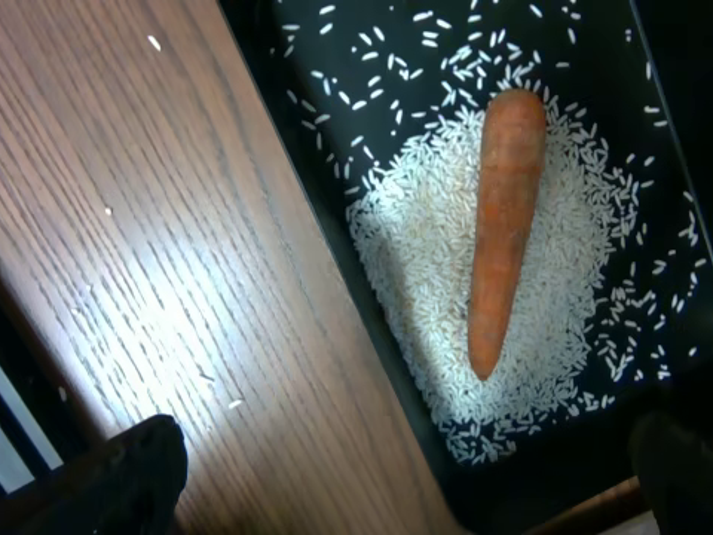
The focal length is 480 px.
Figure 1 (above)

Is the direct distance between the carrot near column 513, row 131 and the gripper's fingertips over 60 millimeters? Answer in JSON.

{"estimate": true}

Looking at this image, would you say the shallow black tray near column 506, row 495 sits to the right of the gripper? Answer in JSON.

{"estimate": true}

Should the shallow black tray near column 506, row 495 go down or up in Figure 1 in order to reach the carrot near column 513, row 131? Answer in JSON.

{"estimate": "up"}

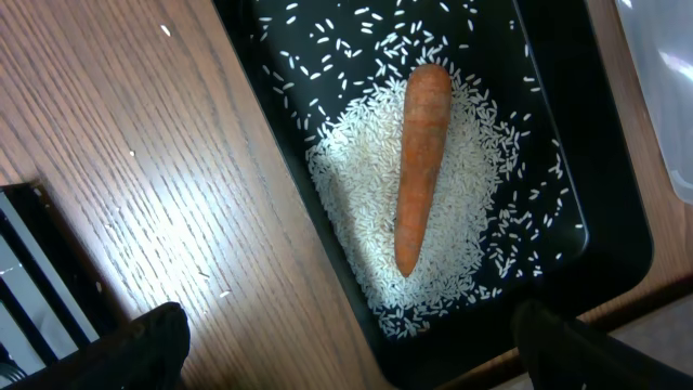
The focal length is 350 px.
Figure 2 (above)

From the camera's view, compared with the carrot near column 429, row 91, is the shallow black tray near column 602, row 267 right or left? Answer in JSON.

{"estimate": "right"}

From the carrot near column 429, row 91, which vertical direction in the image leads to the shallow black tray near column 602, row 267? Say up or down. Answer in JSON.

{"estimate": "down"}

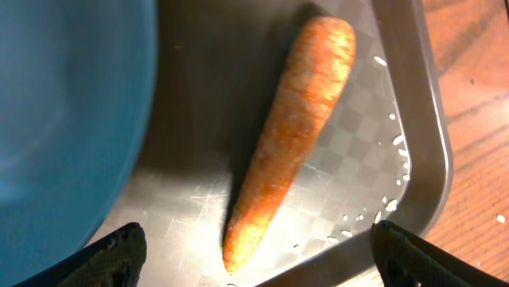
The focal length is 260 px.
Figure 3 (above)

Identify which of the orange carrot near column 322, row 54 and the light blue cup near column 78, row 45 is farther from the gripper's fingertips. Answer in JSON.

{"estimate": "light blue cup"}

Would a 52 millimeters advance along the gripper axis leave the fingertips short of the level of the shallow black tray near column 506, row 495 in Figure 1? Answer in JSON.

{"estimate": true}

